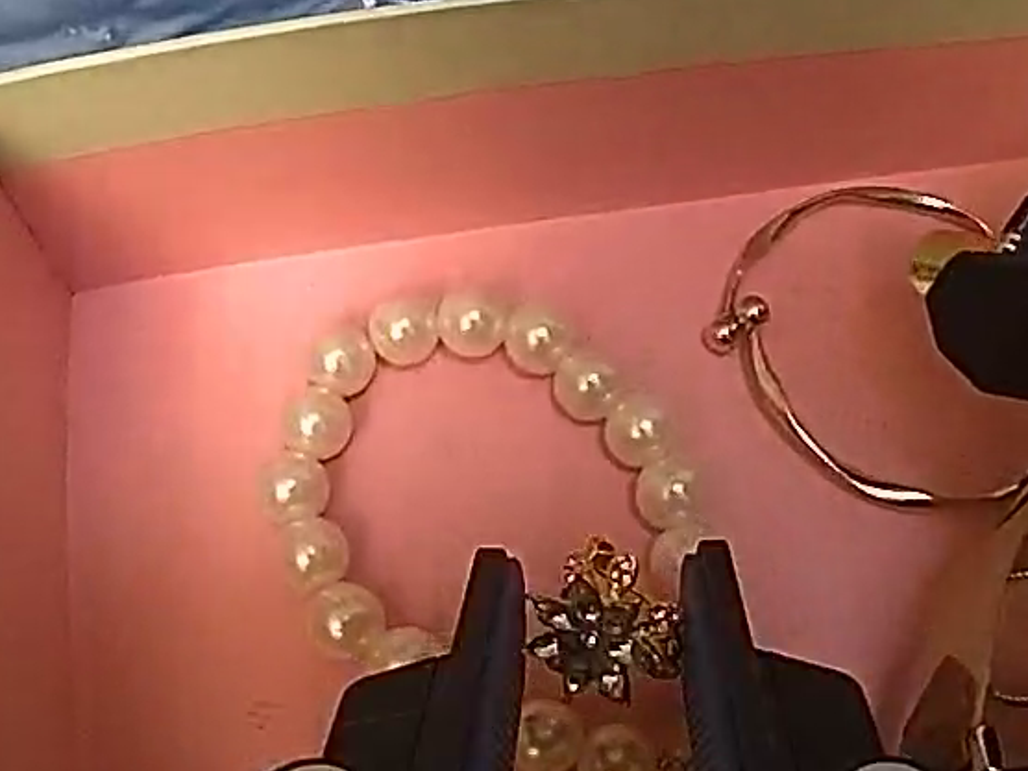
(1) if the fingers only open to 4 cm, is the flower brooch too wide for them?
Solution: No
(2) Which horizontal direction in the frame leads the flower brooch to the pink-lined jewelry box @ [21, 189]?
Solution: left
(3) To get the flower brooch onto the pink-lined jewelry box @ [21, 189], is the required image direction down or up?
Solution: up
